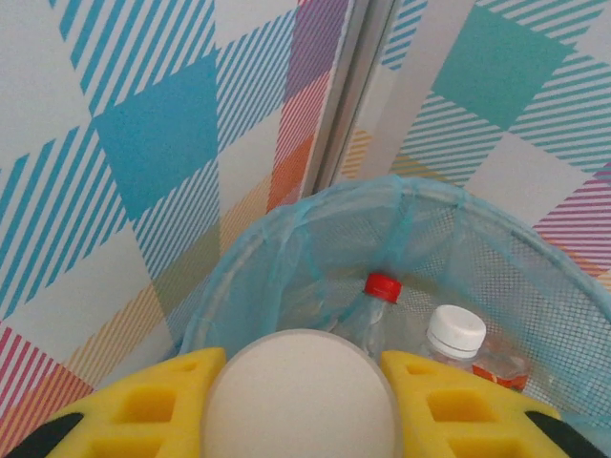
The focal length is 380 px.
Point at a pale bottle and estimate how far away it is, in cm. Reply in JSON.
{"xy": [301, 405], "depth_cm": 7.2}
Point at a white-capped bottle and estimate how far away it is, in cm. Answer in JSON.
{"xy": [454, 335], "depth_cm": 21.7}
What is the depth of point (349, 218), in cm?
25.4
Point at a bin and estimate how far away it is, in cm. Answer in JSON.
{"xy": [382, 187], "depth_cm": 24.7}
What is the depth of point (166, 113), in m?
0.218
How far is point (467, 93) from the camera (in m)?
0.370
